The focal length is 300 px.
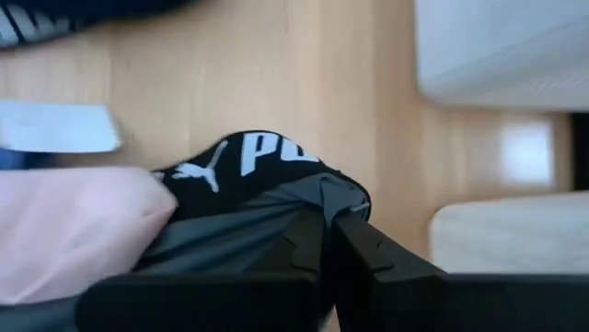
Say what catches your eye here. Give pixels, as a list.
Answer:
- waistband [321,195]

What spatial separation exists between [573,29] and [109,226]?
0.21 metres

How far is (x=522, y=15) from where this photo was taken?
0.472 ft

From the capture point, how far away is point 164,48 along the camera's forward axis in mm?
199

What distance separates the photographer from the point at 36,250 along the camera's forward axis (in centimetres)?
11.8

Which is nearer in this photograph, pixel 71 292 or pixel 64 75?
pixel 71 292

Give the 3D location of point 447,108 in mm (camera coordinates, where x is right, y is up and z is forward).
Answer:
(141, 52, 269)

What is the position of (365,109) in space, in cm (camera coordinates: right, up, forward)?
(6.0, 4.6, 24.7)

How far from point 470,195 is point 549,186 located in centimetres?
10.8

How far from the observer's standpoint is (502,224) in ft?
0.60

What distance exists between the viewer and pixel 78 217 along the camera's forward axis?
0.12 meters

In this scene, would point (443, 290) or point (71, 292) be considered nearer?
point (443, 290)

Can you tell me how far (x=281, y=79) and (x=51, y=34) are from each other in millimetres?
143

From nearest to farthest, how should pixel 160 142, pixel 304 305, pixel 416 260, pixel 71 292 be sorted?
pixel 304 305
pixel 416 260
pixel 71 292
pixel 160 142

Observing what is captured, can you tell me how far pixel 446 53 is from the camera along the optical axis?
7.89 inches

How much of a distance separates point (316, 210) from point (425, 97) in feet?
0.66

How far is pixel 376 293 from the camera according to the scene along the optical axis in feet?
0.19

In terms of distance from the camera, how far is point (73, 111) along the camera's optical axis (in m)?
0.17
